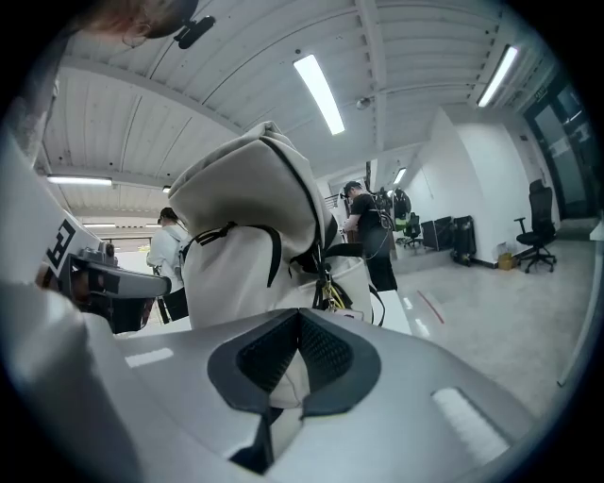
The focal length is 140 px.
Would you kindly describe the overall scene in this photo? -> This is a wide fisheye view of an indoor workspace with a white ceiling, long bright lights and a pale floor. A large off-white fabric item with dark trim stands just beyond a grey gripper with dark textured jaws. People are standing in the background, and a black office chair is on the right.
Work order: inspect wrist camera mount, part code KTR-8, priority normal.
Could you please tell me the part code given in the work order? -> The part code given is KTR-8.
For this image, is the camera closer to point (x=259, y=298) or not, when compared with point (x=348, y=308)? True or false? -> true
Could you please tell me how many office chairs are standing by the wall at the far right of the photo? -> There is one office chair by the wall at the far right.
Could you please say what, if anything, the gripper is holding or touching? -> The gripper doesn't appear to be holding anything, though a pale fabric item is right in front of its dark jaws.
